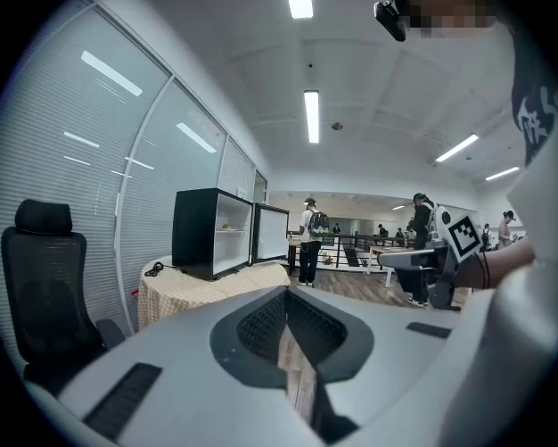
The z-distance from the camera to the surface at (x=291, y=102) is 215.1 cm.
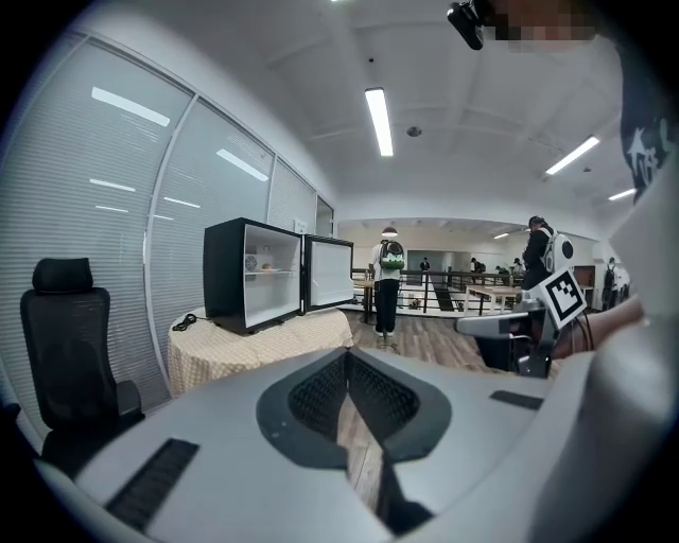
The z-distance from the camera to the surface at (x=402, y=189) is 311.5 cm.
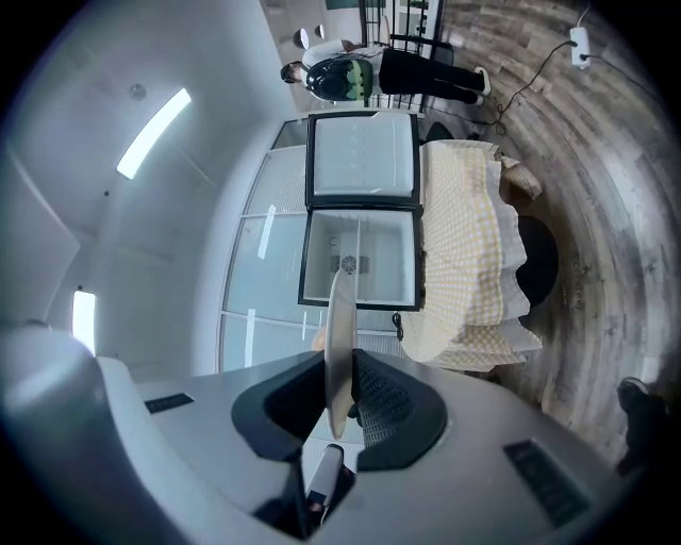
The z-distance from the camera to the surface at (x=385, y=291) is 78.0 cm.
